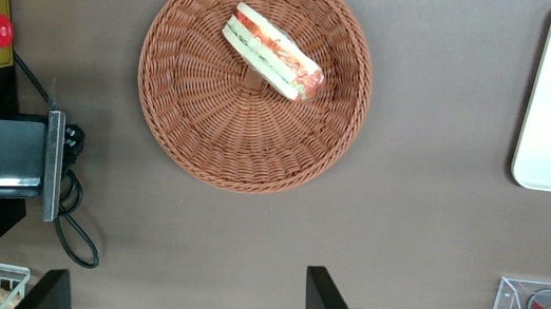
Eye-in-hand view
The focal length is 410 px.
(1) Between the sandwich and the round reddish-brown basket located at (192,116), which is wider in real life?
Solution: the round reddish-brown basket
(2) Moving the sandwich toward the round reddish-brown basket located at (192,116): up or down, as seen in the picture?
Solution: down
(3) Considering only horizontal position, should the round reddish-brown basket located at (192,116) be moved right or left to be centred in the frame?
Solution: right
